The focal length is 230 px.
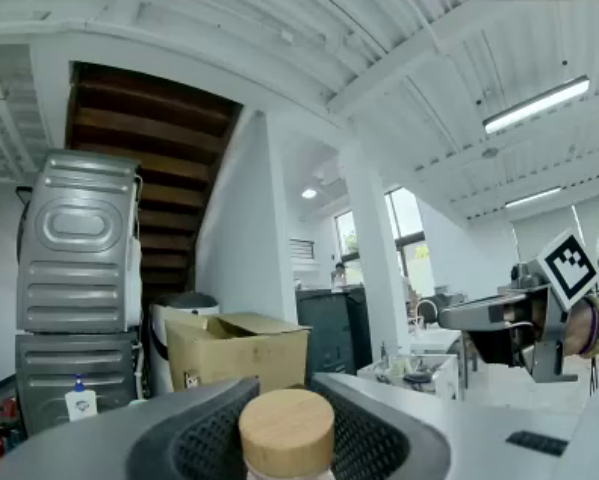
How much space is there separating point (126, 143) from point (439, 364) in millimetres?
2750

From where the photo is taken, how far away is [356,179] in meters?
2.077

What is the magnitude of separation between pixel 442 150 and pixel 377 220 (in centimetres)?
189.4

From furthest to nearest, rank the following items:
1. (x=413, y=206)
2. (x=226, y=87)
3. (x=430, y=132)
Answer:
1. (x=413, y=206)
2. (x=430, y=132)
3. (x=226, y=87)

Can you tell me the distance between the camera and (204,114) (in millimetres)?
1591

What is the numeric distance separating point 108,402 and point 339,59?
2.519m

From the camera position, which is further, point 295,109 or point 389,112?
point 389,112

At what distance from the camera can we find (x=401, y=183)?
305.4 centimetres

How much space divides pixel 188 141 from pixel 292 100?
34.34 inches

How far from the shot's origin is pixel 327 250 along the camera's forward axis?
592.8 centimetres

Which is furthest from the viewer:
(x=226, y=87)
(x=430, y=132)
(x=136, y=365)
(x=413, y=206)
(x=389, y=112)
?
(x=413, y=206)

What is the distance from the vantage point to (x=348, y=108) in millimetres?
1863

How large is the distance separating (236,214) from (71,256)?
1280 millimetres

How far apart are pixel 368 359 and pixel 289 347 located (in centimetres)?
117.8

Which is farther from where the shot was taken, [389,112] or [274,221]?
[389,112]

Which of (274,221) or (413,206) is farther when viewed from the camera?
(413,206)

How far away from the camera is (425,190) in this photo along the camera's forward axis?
363.6cm

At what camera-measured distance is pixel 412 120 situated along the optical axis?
7.387ft

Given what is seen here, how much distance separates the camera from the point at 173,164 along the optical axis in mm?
1754

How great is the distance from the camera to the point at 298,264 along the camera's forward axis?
17.140 feet

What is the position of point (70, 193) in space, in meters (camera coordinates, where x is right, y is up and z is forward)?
(-1.001, 0.243, 0.729)

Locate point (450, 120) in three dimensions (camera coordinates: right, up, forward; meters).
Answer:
(1.676, 1.354, 2.223)

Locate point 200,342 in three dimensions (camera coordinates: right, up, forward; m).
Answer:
(-0.358, -0.371, 0.726)
